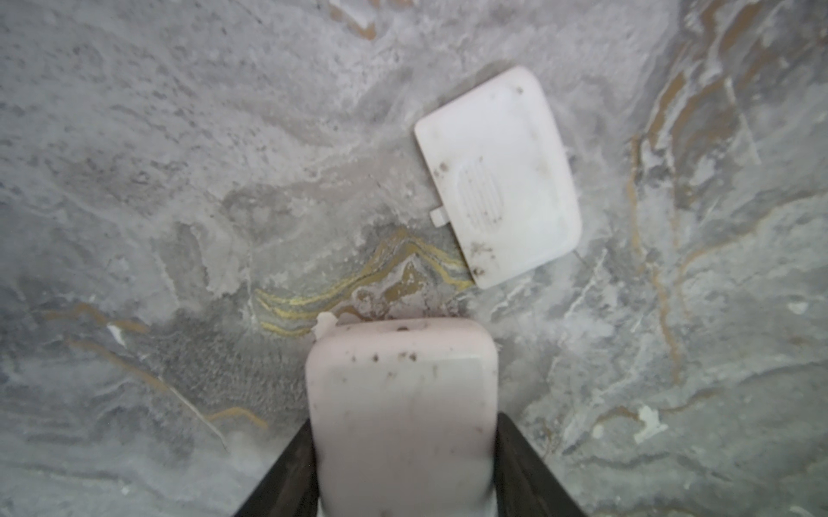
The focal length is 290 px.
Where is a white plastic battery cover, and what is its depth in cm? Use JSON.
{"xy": [490, 138], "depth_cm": 7.6}
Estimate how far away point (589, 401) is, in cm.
10.1
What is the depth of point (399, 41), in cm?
7.5
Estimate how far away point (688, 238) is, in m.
0.090
